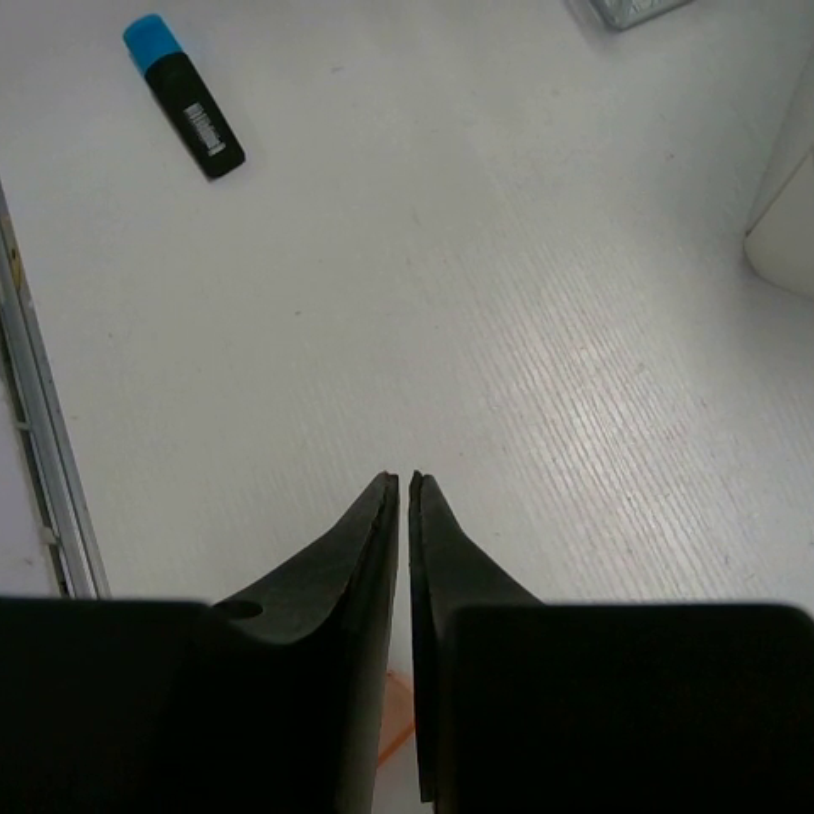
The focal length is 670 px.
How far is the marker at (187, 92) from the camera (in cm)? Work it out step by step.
Actual span ≈ 2.6 cm
Opposite edges: (163, 108), (203, 83)
Apparent span = √((203 − 163)² + (108 − 83)²) = 47 px
Depth = focal length × actual span ÷ apparent span = 670 × 2.6 ÷ 47 = 37.1 cm
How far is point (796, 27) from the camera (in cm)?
34.4
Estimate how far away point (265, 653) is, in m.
0.042
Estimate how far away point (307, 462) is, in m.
0.325
